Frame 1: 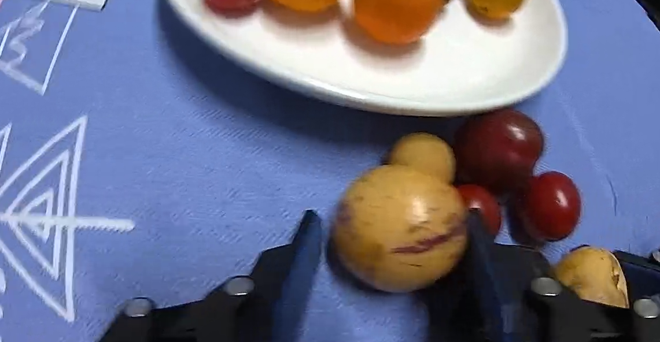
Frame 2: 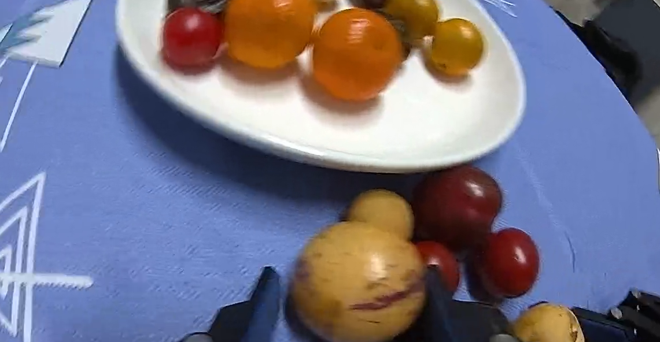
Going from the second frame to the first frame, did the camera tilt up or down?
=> Down
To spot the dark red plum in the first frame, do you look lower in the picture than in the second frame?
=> No
